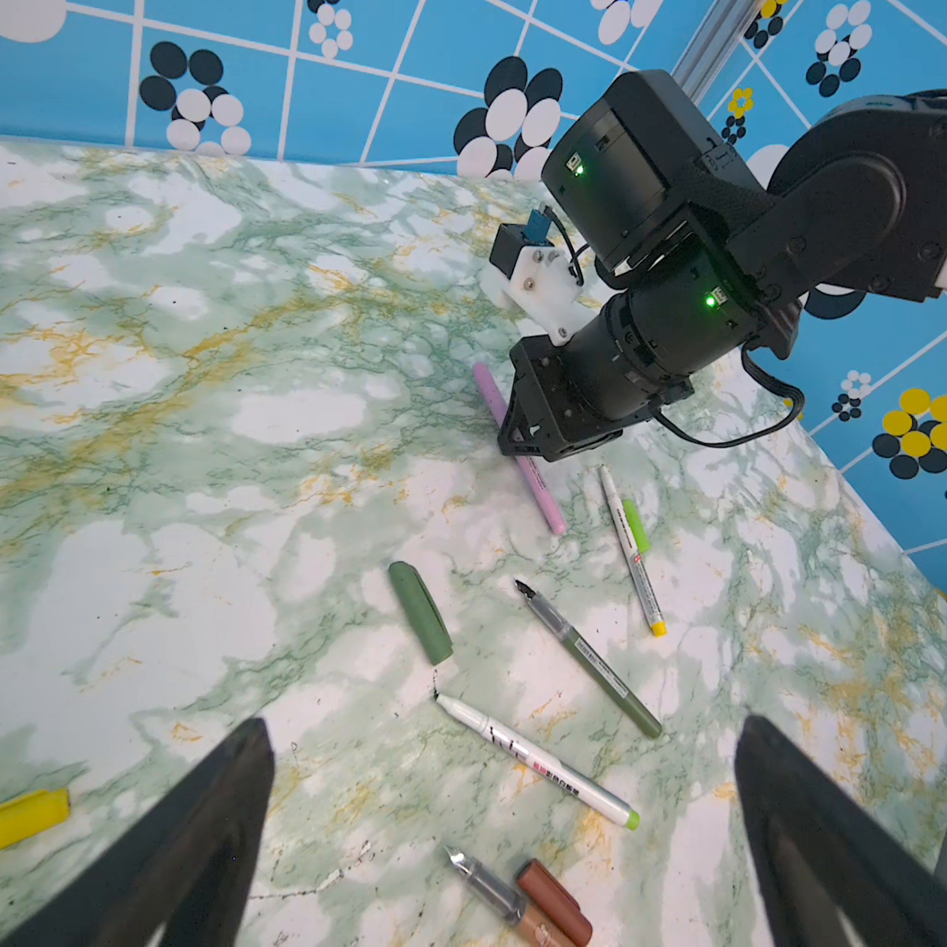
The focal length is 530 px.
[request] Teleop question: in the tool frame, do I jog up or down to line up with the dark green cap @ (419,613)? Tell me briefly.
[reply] The gripper should go down.
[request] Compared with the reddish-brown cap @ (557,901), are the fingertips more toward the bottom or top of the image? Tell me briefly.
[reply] The fingertips are closer to the top edge than the reddish-brown cap @ (557,901).
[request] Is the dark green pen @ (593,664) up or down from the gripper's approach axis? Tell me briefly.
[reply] Move down.
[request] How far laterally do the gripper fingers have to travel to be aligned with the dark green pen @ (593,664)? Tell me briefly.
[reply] It's 60 mm to the right.
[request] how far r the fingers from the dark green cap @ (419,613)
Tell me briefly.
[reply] 211 mm.
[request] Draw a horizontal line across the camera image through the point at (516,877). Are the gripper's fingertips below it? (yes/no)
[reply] No.
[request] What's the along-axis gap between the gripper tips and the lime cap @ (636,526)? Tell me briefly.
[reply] The lime cap @ (636,526) is 274 mm ahead.
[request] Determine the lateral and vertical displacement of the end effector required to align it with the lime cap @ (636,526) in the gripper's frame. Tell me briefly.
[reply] Move 107 mm to the right and 152 mm down.
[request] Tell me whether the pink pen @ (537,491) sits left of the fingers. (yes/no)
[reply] No.
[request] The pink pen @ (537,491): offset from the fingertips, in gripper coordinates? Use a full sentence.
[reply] It's 30 mm to the right, 115 mm down and 265 mm forward.
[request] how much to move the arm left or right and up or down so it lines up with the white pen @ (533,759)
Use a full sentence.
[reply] Move 19 mm to the right and 182 mm down to align with the white pen @ (533,759).
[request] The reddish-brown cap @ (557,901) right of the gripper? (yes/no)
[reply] Yes.
